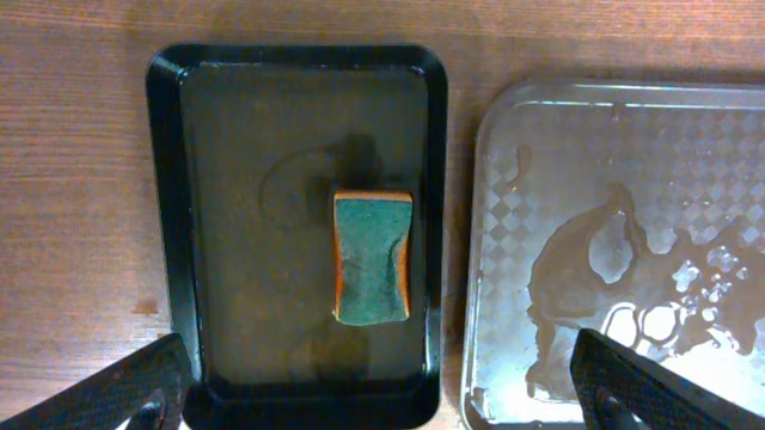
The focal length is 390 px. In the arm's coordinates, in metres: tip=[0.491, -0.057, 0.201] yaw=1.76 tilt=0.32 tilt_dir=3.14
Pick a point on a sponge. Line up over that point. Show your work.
Sponge: at (372, 256)
Where the gripper would land: (366, 228)
Gap right in the image ≈ 0.004 m
Gap up in the image ≈ -0.020 m
Image right, in the arm's axes = (cos(yaw), sin(yaw)) = (cos(1.76), sin(1.76)) = (-0.188, 0.982)
Image up, in the arm's axes = (-sin(yaw), cos(yaw)) = (-0.982, -0.188)
Move = gap right · image right + gap up · image up = 0.004 · (-0.188, 0.982) + (-0.020) · (-0.982, -0.188) = (0.019, 0.008) m
New position = tip + move = (0.491, -0.057) + (0.019, 0.008) = (0.510, -0.049) m
Length of the move = √(0.019² + 0.008²) = 0.021 m
Already lined up (within 0.02 m)? 0.021 ≥ 0.02, so no
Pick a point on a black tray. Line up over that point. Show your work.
Black tray: at (228, 179)
Where the gripper would land: (366, 228)
Gap right in the image ≈ -0.102 m
Gap up in the image ≈ 0.033 m
Image right, in the arm's axes = (cos(yaw), sin(yaw)) = (cos(1.76), sin(1.76)) = (-0.188, 0.982)
Image up, in the arm's axes = (-sin(yaw), cos(yaw)) = (-0.982, -0.188)
Move = gap right · image right + gap up · image up = -0.102 · (-0.188, 0.982) + 0.033 · (-0.982, -0.188) = (-0.013, -0.106) m
New position = tip + move = (0.491, -0.057) + (-0.013, -0.106) = (0.478, -0.163) m
Length of the move = √((-0.013)² + (-0.106)²) = 0.107 m
Already lined up (within 0.02 m)? 0.107 ≥ 0.02, so no
